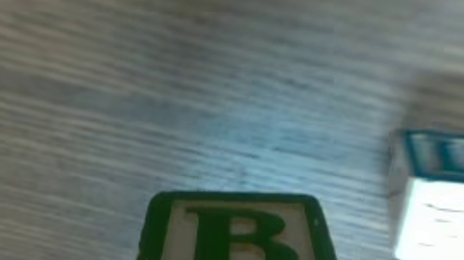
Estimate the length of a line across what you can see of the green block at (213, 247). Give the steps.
True size ≈ 3.0 cm
Edge pixels: (138, 246), (332, 251)
Size in pixels = √((332 − 138)² + (251 − 246)²) = 194 px
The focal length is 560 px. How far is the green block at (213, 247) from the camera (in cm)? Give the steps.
Distance = focal length × true size ÷ size in pixels = 560 × 3.0 ÷ 194 = 8.7 cm
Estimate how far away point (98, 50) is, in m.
0.185
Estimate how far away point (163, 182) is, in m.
0.205
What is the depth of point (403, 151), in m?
0.172
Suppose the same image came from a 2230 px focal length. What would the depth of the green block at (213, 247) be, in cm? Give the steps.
Distance = focal length × true size ÷ size in pixels = 2230 × 3.0 ÷ 194 = 34.5 cm
